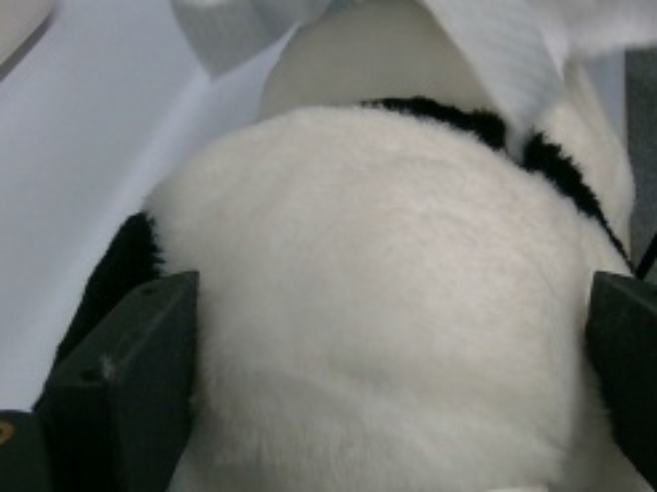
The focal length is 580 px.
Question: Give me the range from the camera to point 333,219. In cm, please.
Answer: 10.9 centimeters

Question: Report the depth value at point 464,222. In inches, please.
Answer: 4.3 inches

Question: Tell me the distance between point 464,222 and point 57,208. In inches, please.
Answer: 8.2 inches

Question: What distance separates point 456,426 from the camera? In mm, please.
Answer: 84 millimeters

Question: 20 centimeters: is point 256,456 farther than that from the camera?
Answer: No

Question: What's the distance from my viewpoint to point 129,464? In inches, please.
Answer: 2.6 inches

